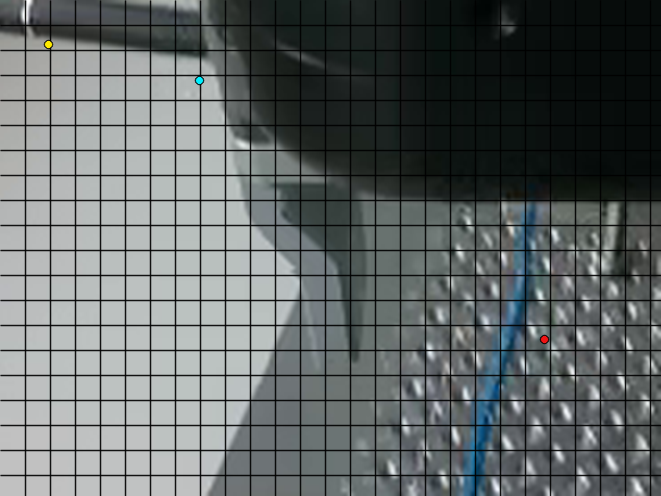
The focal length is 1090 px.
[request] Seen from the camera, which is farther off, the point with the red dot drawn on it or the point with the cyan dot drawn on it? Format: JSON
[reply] {"result": "point with the cyan dot drawn on it"}
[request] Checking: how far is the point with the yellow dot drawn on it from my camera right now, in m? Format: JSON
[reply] {"result_m": 2.01}
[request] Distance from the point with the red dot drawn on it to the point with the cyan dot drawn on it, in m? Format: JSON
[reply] {"result_m": 1.51}
